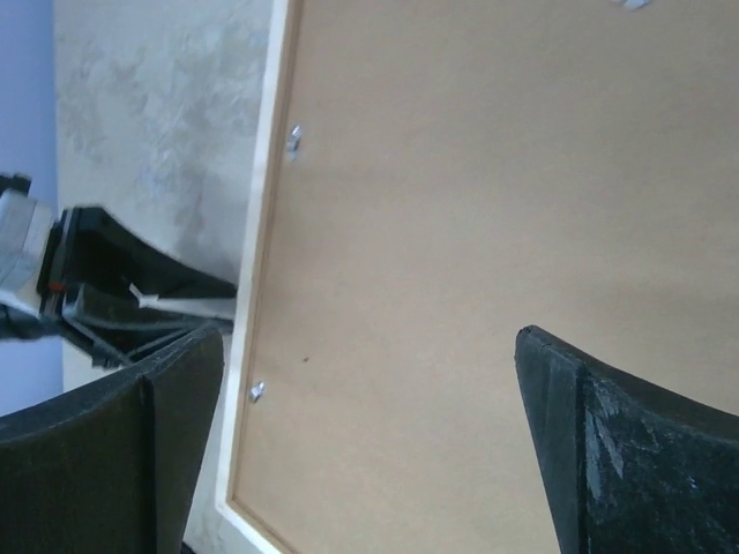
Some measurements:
estimated depth of the spot at (546,324) ... 25.2 centimeters.
closest to lens, the spot at (38,500) or the spot at (254,253) ... The spot at (38,500).
the spot at (464,154) distance to camera ... 27.1 centimeters.
lens-to-spot at (610,217) distance ... 22.9 centimeters.
the spot at (169,246) camera depth ... 46.7 centimeters.
the spot at (69,246) depth value ... 31.6 centimeters.
